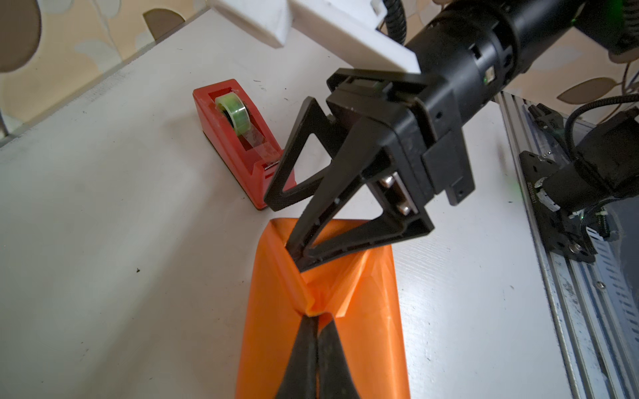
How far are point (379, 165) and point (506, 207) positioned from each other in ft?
1.258

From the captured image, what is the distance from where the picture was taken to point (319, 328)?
81 millimetres

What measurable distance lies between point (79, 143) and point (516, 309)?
1.930ft

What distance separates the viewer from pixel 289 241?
0.408 ft

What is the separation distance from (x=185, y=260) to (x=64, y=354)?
0.350 feet

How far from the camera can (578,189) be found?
1.097 ft

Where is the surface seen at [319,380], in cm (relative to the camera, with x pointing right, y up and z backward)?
(0.0, -4.7, -6.1)

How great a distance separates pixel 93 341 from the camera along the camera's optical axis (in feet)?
0.635

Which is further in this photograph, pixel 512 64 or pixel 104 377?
pixel 104 377

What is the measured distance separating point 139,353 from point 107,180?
0.626 ft

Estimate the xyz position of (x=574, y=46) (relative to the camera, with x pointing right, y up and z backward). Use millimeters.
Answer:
(538, 302, -467)

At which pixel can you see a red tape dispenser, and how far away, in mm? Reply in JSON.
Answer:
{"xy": [238, 138], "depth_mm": 260}

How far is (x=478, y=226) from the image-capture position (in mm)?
331

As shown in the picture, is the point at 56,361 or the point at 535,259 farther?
the point at 535,259

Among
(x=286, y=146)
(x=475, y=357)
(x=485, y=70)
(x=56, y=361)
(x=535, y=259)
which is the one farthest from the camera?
(x=535, y=259)

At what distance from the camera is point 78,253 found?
0.737ft

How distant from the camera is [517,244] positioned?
327 mm

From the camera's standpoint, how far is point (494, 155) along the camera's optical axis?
1.395 feet
